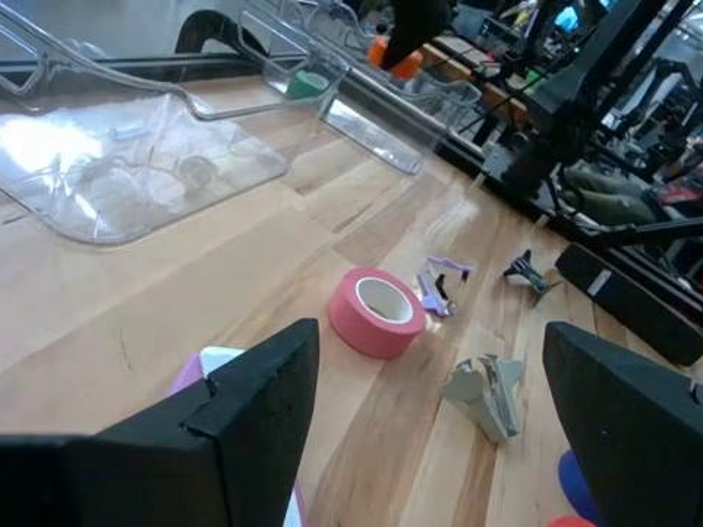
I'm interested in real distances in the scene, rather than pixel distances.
Pixel (448, 43) to pixel (350, 368), how far? Reply in plain English. It comes to 86.2 inches.
Which one is deeper in the image, pixel (494, 169) or pixel (356, 217)? Reply in plain English. I'd go with pixel (494, 169).
If I'm looking through this camera, how far away is pixel (492, 73)? Reply in plain English. Roughly 74.5 inches.
Report the depth value at pixel (8, 185). Reply in plain English. That's 11.5 inches.
how far is it pixel (494, 169) to pixel (8, 185)
Reply in plain English. 23.2 inches
